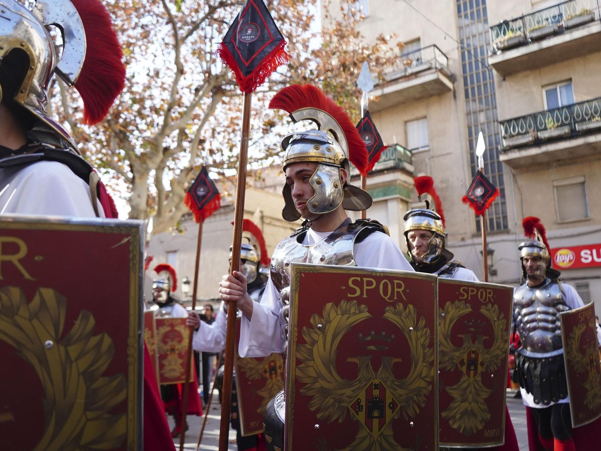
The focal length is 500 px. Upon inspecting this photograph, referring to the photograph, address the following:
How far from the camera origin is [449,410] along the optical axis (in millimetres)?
2932

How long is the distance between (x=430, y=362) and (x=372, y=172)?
14003 millimetres

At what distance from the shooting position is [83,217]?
1.25m

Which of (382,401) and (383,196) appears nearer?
(382,401)

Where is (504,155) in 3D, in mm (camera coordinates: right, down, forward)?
(5775, -1976, 14182)

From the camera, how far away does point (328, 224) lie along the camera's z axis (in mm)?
2810

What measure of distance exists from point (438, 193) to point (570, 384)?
39.5 feet

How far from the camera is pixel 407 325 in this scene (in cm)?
212

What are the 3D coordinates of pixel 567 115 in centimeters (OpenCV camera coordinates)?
(718, -295, 1349)

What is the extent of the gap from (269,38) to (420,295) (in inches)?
63.7

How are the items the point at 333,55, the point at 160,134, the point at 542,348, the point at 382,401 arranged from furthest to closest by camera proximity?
the point at 333,55 > the point at 160,134 > the point at 542,348 > the point at 382,401

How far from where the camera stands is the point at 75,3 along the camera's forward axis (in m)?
2.20

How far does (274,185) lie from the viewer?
23632mm

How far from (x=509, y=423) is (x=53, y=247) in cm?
352

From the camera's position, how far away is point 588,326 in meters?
4.27

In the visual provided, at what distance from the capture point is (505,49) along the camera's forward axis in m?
14.5

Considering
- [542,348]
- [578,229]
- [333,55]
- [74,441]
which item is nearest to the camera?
[74,441]

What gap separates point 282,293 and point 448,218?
13706 mm

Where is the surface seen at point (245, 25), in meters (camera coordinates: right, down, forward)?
(-0.31, -1.11, 2.77)

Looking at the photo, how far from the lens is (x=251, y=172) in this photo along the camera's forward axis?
34.9 ft

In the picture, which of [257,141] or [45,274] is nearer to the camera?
[45,274]

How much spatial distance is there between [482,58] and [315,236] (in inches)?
597

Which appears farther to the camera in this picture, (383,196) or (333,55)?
(383,196)
